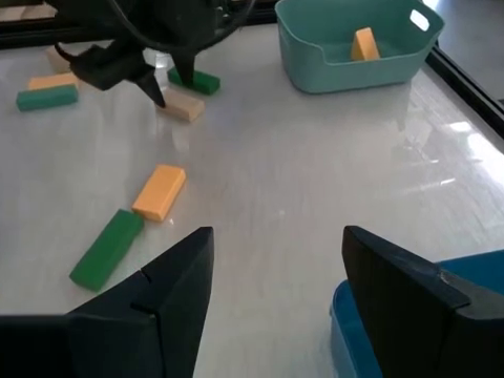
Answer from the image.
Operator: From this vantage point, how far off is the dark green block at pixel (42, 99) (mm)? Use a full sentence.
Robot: Seen from the camera, the dark green block at pixel (42, 99) lies at a depth of 441 mm.
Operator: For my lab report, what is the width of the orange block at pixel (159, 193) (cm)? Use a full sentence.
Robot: The orange block at pixel (159, 193) is approximately 3.3 cm in width.
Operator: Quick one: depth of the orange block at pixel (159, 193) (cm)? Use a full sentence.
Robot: The z-distance from the camera to the orange block at pixel (159, 193) is 33.2 cm.
